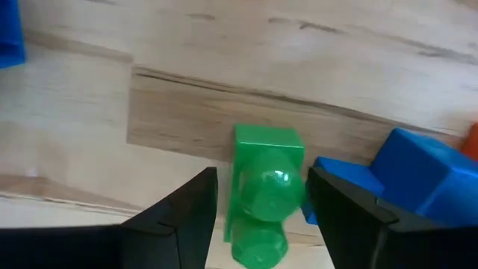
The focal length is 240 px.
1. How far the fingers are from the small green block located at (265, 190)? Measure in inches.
Around 0.6 inches to the small green block located at (265, 190).
